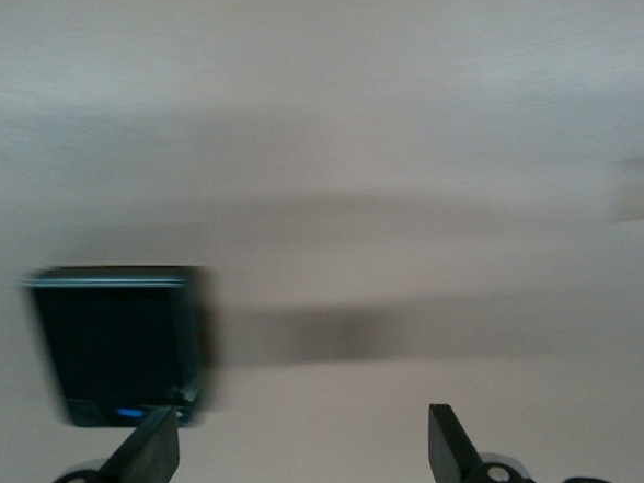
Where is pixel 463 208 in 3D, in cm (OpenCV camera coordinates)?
(6.4, -1.5, 19.0)

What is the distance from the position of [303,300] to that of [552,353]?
128 millimetres

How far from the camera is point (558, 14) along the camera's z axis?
16.5cm

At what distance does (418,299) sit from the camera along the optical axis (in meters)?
0.204

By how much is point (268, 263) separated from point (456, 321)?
9.6 cm

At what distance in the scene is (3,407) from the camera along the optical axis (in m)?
0.233

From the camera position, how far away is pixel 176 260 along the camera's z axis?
20.4 cm

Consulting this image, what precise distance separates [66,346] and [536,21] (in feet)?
0.827

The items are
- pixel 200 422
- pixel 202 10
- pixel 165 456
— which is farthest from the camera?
pixel 200 422

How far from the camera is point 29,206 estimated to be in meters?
0.198

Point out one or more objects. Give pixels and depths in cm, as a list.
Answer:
- small black flip phone (119, 341): 20.3 cm

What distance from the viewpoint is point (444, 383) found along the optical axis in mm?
217

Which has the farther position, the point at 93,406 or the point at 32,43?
the point at 93,406

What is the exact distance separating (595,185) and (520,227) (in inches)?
1.41

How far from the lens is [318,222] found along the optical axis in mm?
195

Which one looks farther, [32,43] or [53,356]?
[53,356]

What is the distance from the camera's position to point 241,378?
22.2 centimetres

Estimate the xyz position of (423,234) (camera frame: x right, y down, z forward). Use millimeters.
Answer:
(47, -3, 194)
